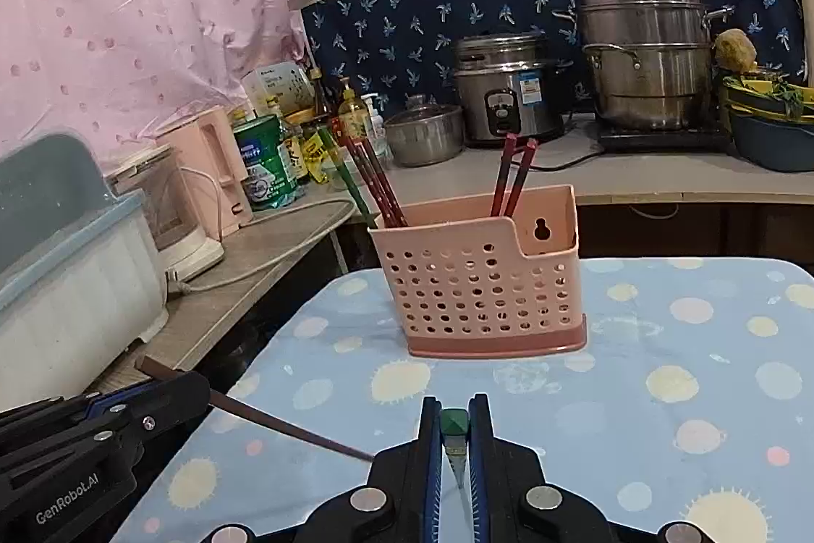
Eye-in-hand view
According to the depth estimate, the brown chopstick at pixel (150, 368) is 6.4 inches from the camera.
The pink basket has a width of 7.0 inches.
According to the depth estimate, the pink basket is 15.9 inches from the camera.
